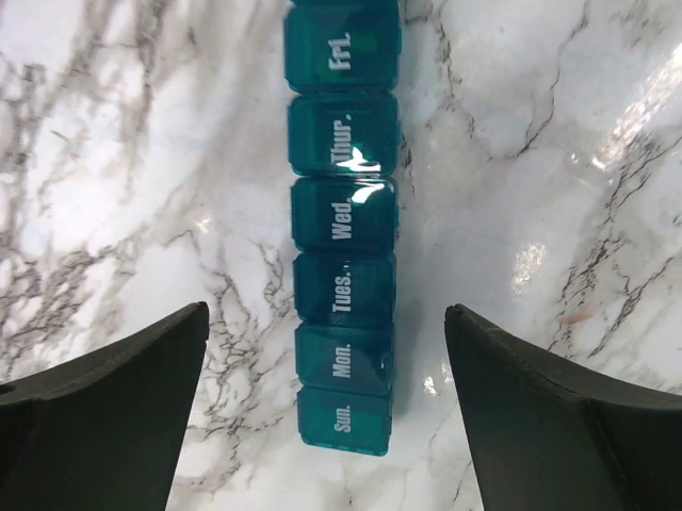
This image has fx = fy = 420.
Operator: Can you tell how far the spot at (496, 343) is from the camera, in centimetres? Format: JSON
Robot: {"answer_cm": 10.2}
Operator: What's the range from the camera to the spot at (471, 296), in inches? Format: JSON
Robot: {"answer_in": 6.8}
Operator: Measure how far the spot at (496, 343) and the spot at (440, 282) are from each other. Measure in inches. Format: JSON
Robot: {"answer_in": 2.9}
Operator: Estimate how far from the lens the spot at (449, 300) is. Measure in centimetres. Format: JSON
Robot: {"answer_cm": 17.6}
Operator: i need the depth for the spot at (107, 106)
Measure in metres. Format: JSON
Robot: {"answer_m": 0.191}
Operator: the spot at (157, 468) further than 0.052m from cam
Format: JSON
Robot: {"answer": true}
